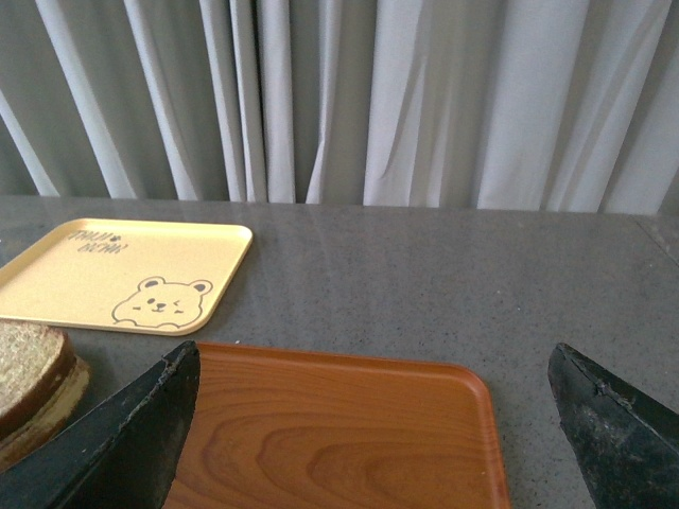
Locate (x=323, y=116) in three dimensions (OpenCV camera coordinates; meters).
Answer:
(-0.024, -0.210, 0.618)

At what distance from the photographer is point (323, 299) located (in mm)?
500

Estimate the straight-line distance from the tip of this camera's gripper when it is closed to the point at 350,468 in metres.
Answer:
0.27

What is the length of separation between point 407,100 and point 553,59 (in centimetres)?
18.3

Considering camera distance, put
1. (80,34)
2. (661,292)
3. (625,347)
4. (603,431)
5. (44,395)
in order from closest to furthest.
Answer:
(603,431) < (44,395) < (625,347) < (661,292) < (80,34)

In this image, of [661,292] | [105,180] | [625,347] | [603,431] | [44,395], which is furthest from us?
[105,180]

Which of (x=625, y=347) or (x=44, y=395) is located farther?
(x=625, y=347)

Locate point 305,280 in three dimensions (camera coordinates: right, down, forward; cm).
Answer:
(-4.3, 2.6, 53.2)

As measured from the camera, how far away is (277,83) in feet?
1.95

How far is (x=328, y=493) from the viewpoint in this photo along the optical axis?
310 millimetres

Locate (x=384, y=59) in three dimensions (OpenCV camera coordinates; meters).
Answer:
(0.059, -0.263, 0.554)

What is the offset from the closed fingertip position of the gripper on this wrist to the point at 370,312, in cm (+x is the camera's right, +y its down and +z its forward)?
(2.8, 3.7, 37.9)

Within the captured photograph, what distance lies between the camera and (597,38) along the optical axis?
516 mm

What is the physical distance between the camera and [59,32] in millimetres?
587

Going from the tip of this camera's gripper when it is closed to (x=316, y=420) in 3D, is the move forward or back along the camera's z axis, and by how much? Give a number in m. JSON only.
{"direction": "forward", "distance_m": 0.260}

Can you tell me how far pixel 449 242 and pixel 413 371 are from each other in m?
0.25

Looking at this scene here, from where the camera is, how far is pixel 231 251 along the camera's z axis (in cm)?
58.8

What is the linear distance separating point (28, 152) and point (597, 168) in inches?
35.81

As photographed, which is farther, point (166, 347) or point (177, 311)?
point (177, 311)

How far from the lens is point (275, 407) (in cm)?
37.2

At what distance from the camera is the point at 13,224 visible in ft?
2.21

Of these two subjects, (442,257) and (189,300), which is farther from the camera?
(442,257)

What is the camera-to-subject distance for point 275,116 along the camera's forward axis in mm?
623

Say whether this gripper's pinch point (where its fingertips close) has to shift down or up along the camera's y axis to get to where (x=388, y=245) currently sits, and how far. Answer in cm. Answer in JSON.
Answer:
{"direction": "up", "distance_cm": 4.2}

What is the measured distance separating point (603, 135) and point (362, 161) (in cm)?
34.1

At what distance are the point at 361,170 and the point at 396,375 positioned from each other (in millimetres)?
382

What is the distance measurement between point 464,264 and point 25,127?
2.390ft
